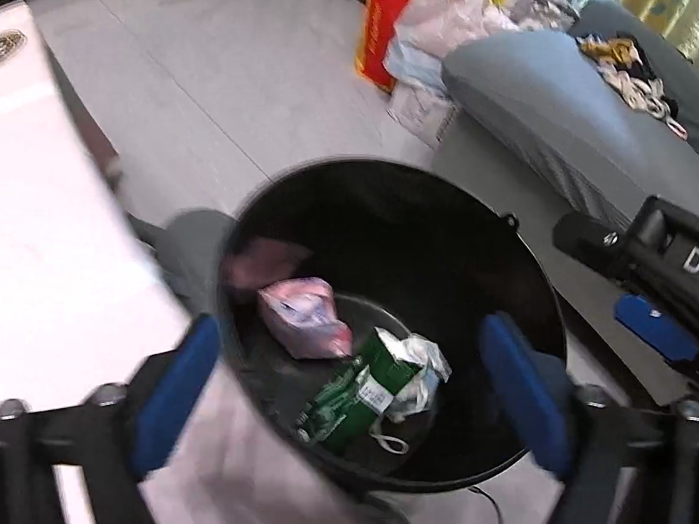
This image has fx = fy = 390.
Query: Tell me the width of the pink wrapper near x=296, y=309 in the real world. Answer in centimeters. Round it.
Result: ~6 centimeters
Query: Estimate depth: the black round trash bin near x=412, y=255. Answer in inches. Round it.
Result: ~13 inches
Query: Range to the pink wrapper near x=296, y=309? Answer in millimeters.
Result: ~311 millimeters
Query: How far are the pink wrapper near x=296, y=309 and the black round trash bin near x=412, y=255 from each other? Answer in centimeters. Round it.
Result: ~11 centimeters
